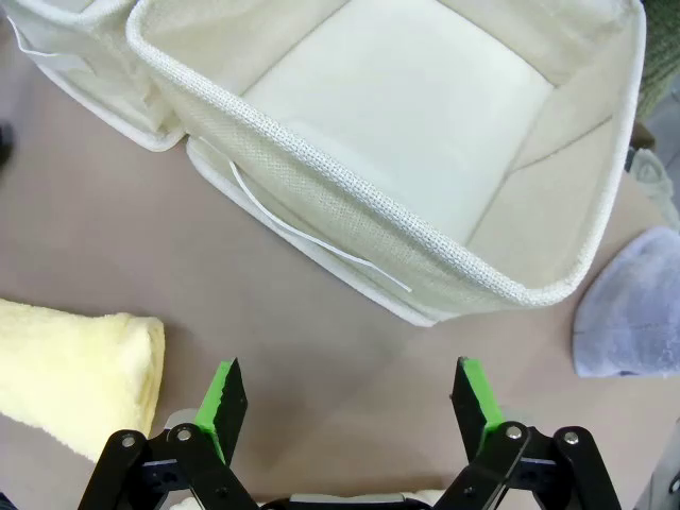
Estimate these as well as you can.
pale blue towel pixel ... 638,303
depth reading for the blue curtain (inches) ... Not in view
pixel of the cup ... Not in this picture
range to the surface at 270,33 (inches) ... 9.1
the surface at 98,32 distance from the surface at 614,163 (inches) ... 9.5
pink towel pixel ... Pink towel not found
